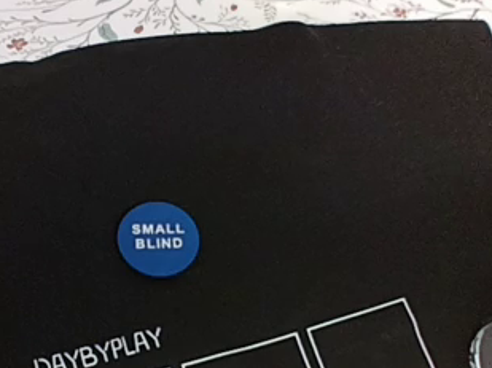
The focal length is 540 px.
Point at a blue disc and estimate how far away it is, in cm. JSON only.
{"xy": [160, 238], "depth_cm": 32.0}
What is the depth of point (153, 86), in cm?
37.1
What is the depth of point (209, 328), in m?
0.30
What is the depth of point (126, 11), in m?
0.41
